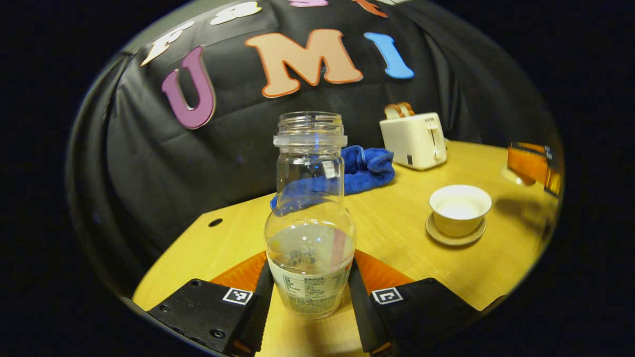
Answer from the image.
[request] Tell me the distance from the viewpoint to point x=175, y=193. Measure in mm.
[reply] Depth: 466 mm.
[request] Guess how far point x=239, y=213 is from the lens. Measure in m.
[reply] Close to 0.448 m.
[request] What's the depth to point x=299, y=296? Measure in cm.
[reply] Roughly 8.2 cm from the viewpoint.
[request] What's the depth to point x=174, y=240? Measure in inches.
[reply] Around 19.5 in.
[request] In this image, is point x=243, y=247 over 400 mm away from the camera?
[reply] No
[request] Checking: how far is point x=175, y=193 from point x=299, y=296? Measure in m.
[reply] 0.648 m or so.
